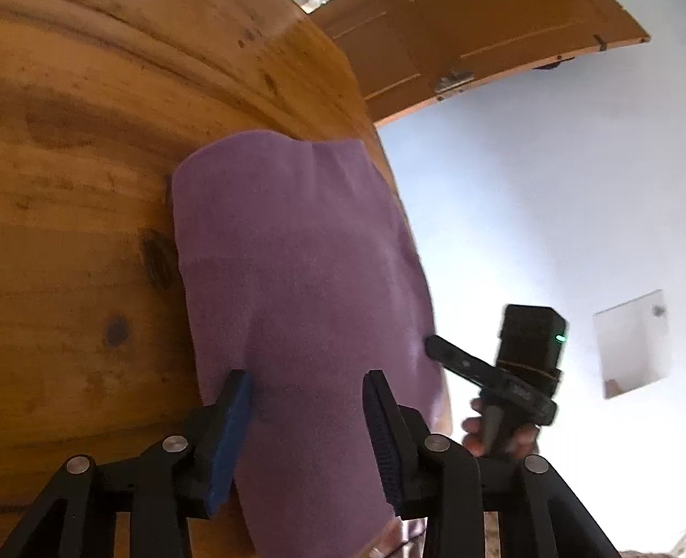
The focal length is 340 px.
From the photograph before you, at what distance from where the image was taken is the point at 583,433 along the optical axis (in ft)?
3.64

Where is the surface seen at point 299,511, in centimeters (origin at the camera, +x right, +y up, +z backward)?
(-1.7, -10.2, -12.1)

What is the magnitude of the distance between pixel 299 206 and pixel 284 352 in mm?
72

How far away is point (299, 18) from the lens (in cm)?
45.6

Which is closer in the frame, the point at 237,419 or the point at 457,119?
the point at 237,419

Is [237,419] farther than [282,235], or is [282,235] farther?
[282,235]

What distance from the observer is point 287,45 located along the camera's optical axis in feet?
1.16

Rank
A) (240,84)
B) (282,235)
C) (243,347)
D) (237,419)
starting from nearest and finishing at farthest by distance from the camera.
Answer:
(237,419) < (243,347) < (282,235) < (240,84)

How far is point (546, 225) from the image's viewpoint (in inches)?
48.28

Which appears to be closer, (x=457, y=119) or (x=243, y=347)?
(x=243, y=347)

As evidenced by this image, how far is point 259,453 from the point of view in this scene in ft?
0.41

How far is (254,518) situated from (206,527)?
0.072 ft

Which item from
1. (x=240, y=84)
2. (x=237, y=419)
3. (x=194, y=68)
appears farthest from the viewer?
(x=240, y=84)

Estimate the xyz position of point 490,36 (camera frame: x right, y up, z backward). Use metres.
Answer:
(0.632, 0.993, -1.024)

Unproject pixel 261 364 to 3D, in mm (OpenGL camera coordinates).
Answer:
(-32, -34, -128)

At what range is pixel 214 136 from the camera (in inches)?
7.52

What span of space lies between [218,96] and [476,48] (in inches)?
52.51

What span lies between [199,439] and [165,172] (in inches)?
5.21

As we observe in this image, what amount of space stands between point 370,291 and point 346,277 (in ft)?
0.07

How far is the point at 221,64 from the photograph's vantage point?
0.22 metres

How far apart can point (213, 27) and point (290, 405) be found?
306 mm

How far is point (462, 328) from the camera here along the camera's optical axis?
1.43m

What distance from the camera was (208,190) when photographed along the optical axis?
5.28 inches
